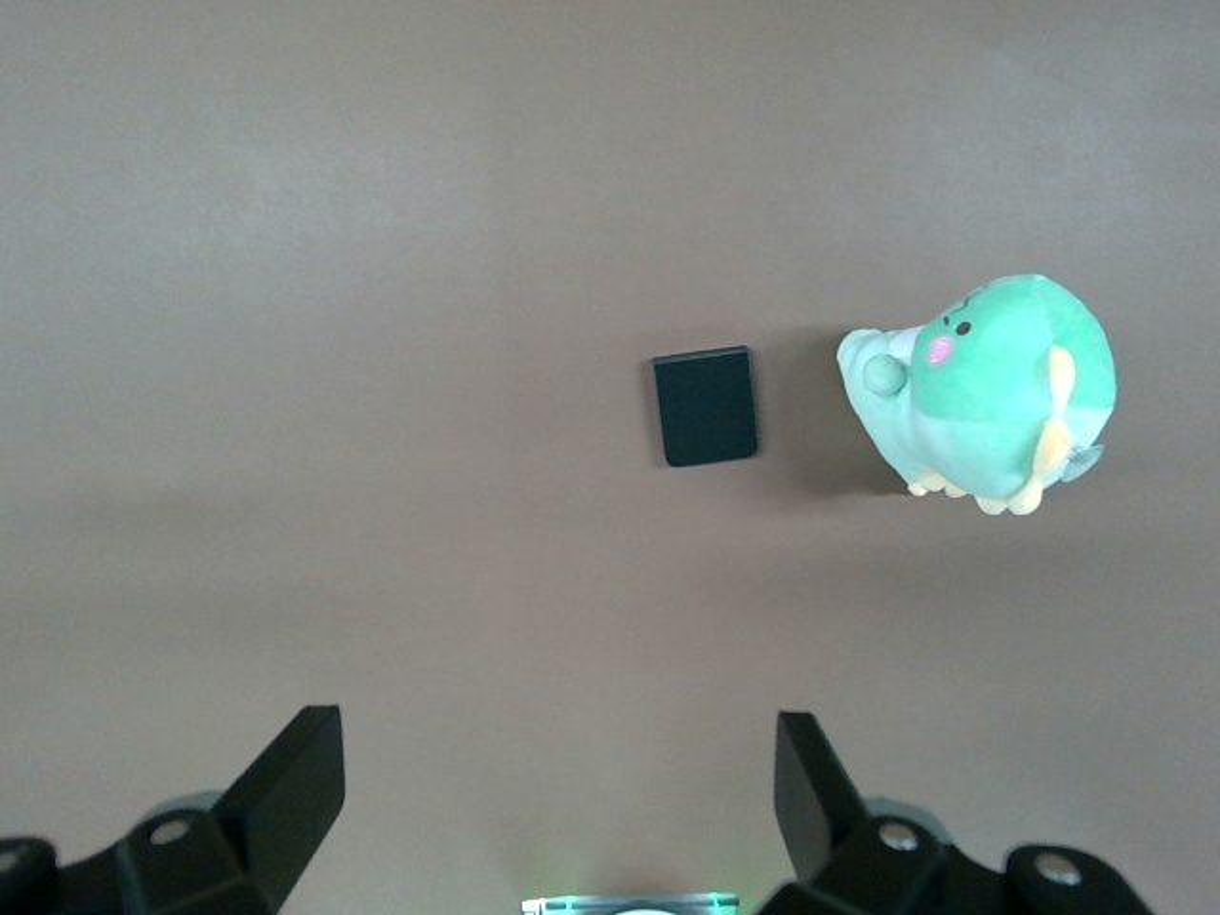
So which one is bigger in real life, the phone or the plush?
plush
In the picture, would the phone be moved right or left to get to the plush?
right
